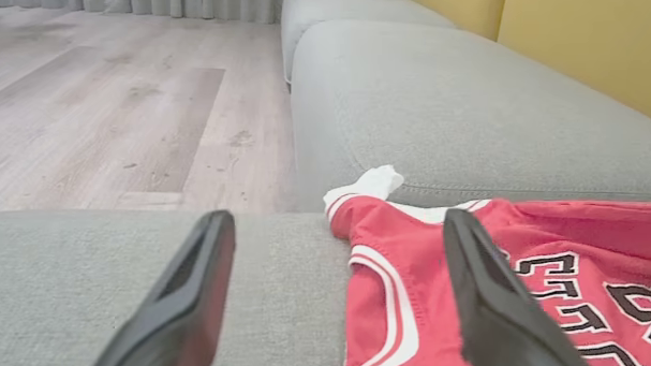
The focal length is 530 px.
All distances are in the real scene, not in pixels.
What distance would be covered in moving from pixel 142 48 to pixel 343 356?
249.0 centimetres

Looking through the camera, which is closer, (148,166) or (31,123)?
(148,166)

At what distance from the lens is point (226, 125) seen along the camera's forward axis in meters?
1.623

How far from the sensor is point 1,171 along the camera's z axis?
1228 millimetres

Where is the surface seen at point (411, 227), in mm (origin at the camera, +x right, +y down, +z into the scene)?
(59, 30, 357)

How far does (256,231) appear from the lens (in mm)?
369

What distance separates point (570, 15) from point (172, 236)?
1141 millimetres

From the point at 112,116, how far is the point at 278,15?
6.728ft

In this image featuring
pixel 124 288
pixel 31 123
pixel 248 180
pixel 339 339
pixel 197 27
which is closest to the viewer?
pixel 339 339

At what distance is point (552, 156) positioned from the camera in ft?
2.020

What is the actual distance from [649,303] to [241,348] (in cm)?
23.2

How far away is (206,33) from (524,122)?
2568 millimetres

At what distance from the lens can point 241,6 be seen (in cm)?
340.3

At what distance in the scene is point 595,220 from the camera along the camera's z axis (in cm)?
33.7

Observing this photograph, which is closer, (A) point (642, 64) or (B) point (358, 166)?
(B) point (358, 166)

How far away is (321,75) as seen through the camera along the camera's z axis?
979mm

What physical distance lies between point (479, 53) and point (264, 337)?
102.2 cm

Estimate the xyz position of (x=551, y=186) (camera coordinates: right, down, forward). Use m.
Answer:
(0.255, 0.004, 0.582)

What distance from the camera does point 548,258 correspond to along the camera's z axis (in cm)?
33.5

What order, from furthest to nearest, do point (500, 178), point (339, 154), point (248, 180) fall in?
point (248, 180) > point (339, 154) > point (500, 178)

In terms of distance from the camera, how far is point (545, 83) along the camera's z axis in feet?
2.992

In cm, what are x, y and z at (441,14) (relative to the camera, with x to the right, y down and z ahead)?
(44.4, -64.3, 198.9)

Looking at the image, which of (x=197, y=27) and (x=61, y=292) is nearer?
(x=61, y=292)
